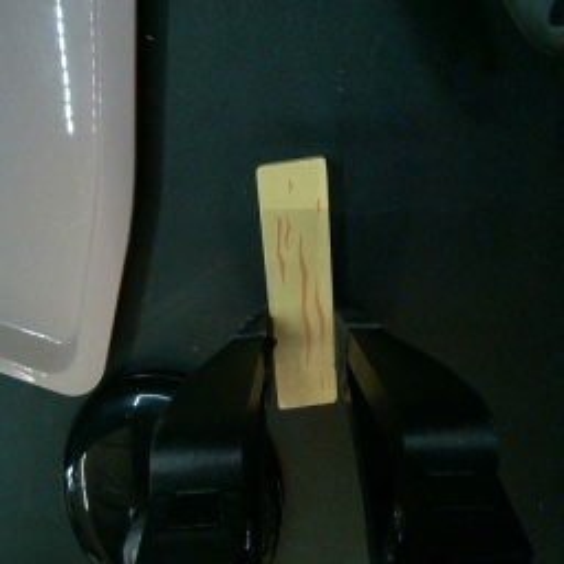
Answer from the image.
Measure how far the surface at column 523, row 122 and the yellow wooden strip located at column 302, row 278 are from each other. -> 8.0 centimetres
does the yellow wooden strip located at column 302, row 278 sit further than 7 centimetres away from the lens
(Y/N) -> Y
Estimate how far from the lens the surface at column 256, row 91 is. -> 11.8 centimetres
